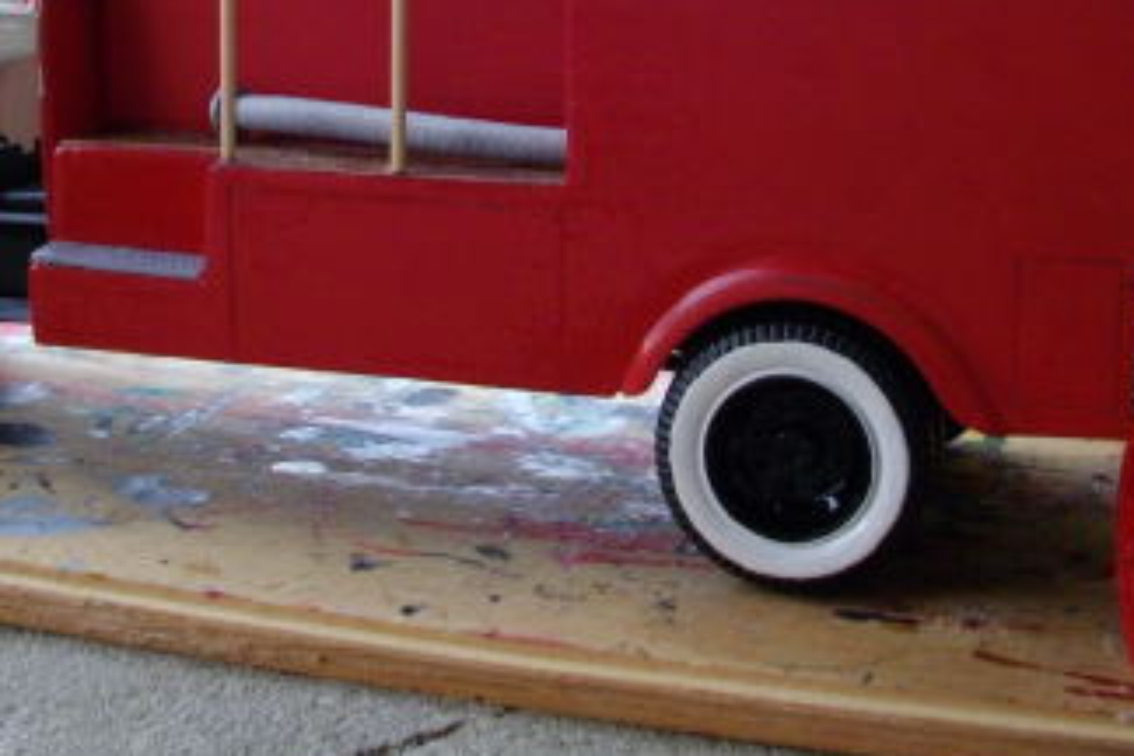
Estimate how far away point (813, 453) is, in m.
0.64
